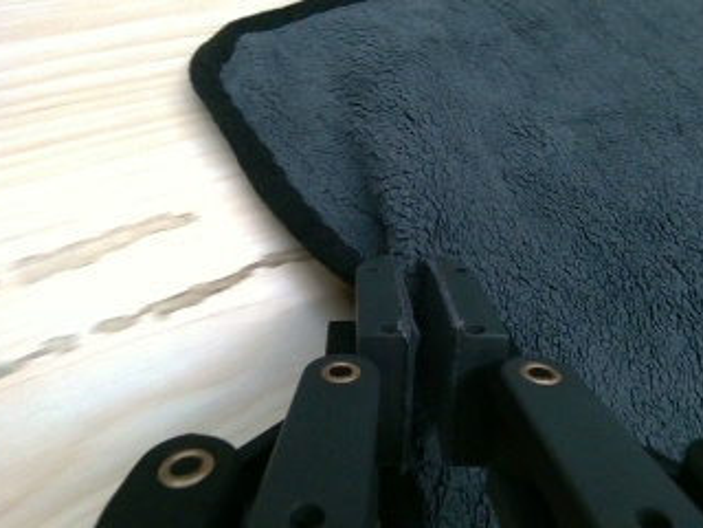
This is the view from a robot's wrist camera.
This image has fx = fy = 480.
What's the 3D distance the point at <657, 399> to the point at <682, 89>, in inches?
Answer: Approx. 5.5 in.
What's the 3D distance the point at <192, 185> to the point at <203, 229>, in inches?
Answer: Approx. 0.6 in.
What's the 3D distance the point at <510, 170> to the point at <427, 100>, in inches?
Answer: Approx. 1.4 in.
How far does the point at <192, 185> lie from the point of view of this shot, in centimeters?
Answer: Approx. 14.3 cm.
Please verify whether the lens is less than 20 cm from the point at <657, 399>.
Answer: Yes.
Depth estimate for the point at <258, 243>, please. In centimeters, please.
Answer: Approx. 13.5 cm.
